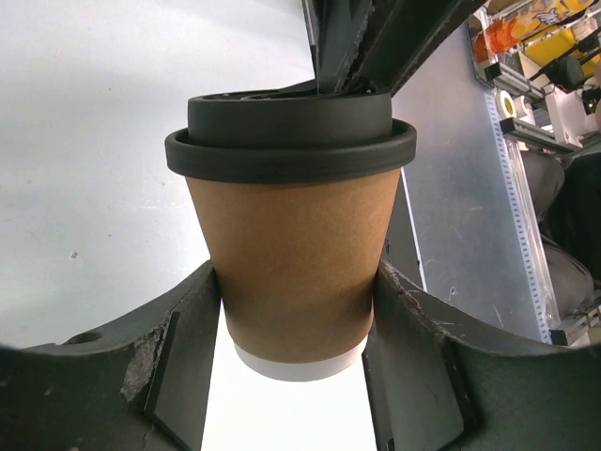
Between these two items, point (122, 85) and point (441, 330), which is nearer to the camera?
point (441, 330)

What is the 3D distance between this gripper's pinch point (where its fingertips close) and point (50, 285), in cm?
17.3

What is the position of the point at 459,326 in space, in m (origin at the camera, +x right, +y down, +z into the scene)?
(0.035, 0.022, 0.083)

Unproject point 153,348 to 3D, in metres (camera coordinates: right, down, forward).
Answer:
(-0.032, 0.026, 0.078)

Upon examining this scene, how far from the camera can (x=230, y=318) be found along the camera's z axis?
0.463ft

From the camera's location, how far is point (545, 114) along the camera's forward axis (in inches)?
35.42

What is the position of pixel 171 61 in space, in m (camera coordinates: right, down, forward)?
(-0.113, -0.142, 0.309)

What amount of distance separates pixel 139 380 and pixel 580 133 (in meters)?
1.19

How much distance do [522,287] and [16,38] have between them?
74.3 centimetres

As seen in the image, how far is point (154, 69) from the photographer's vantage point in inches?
11.73

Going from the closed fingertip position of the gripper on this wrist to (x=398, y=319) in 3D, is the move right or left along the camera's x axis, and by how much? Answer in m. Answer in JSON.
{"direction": "right", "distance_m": 0.031}

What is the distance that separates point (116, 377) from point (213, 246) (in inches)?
2.52

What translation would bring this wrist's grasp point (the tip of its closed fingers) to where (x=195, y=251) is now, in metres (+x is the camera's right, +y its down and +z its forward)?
(-0.083, 0.000, 0.139)

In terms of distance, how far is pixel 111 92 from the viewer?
0.894ft

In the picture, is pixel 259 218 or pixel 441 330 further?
pixel 259 218

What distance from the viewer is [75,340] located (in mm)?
77

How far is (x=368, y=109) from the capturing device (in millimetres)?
103

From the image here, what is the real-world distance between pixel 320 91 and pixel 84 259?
19.6cm

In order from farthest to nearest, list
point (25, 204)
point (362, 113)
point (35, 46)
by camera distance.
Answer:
1. point (35, 46)
2. point (25, 204)
3. point (362, 113)

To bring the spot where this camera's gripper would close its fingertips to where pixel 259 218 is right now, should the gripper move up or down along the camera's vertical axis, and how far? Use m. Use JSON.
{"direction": "up", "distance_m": 0.021}

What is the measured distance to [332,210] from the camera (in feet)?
0.35

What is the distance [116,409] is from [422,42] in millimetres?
117

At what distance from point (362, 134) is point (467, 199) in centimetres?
53.8

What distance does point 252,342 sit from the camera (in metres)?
0.14

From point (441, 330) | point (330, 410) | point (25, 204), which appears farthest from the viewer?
point (330, 410)

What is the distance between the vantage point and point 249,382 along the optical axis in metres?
0.29
